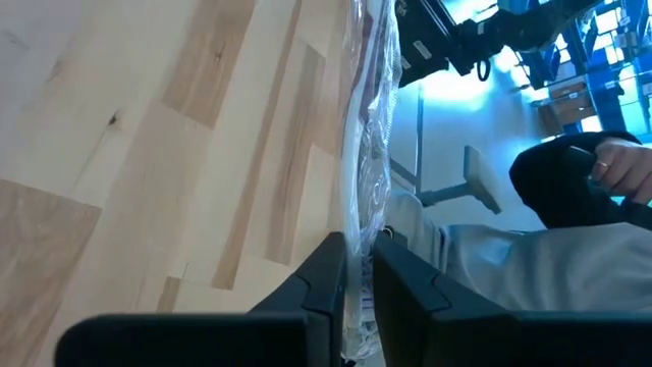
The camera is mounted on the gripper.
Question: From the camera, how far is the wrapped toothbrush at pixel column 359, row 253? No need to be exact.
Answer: 95 mm

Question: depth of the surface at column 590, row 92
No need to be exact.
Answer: 3747 mm

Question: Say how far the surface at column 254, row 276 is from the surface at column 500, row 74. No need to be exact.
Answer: 4377 mm

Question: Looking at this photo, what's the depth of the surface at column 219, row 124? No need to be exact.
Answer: 235 mm

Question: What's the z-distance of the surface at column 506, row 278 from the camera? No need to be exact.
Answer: 638 mm

